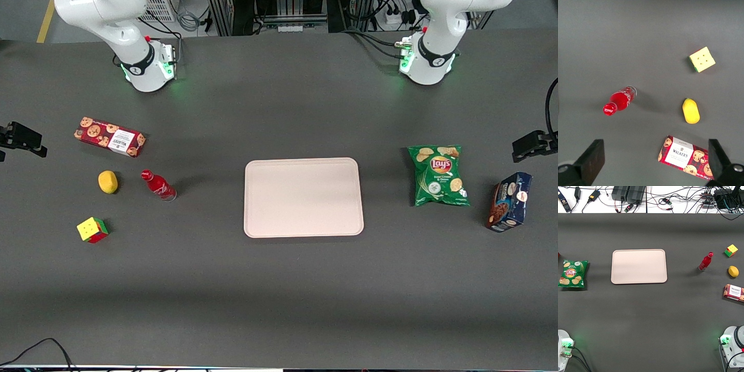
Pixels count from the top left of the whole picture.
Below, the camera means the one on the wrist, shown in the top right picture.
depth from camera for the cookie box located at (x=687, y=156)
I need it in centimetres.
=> I'd estimate 58 centimetres.
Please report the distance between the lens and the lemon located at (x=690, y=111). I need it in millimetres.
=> Roughly 553 millimetres.
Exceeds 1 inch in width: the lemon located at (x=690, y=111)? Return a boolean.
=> true
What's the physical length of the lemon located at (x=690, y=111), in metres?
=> Roughly 0.08 metres at its longest.
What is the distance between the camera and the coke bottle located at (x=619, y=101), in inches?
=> About 18 inches from the camera.
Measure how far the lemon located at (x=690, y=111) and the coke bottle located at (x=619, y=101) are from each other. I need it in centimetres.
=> I get 22 centimetres.
